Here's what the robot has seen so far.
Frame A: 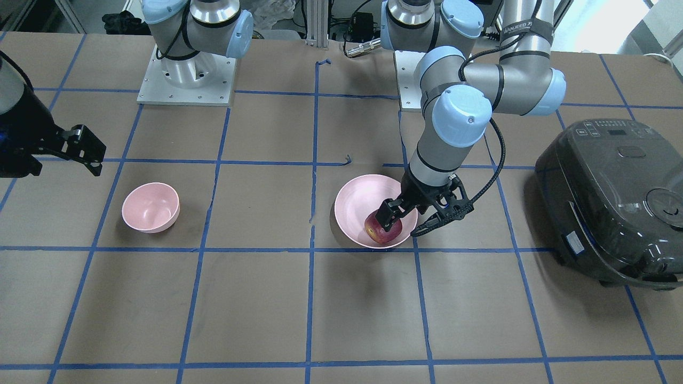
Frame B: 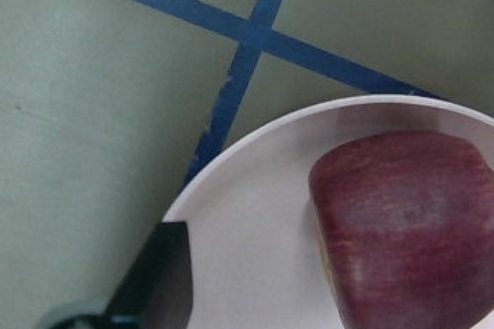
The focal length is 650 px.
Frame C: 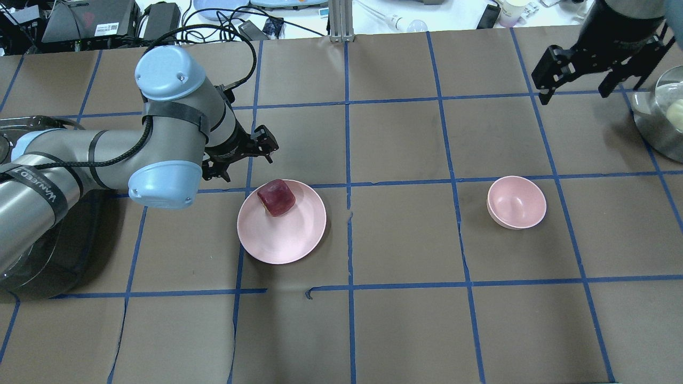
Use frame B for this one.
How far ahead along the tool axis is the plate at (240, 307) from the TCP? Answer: 4.1 inches
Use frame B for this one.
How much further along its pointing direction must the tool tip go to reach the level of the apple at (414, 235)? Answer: 1.8 inches
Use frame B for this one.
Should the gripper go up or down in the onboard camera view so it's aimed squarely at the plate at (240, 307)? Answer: down
